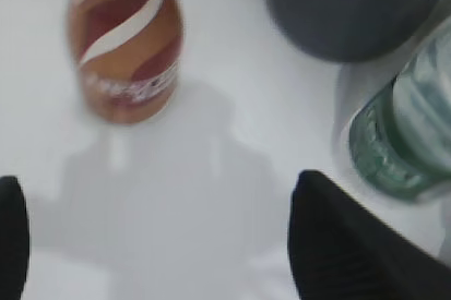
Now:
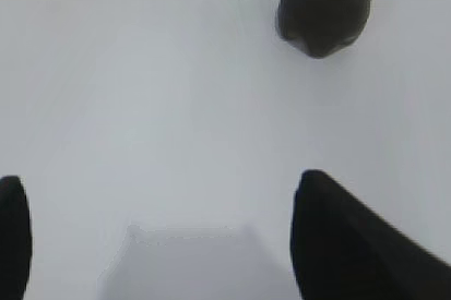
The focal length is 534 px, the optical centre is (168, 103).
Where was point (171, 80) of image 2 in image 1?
out of view
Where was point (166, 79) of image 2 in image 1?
out of view
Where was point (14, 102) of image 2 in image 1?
out of view
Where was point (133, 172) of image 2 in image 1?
out of view
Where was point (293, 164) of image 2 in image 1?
out of view
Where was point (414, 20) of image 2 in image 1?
out of view
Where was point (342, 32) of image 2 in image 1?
out of view
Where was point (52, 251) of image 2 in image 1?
out of view
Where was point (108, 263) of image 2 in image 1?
out of view
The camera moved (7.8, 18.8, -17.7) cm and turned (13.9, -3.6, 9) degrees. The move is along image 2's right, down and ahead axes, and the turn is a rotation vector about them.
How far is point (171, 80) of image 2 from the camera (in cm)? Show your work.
Same point in image 1: out of view, so can't triangulate
Depth by eye ≈ 36.1 cm
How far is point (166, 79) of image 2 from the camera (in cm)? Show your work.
Same point in image 1: out of view, so can't triangulate
Depth by eye ≈ 36.1 cm
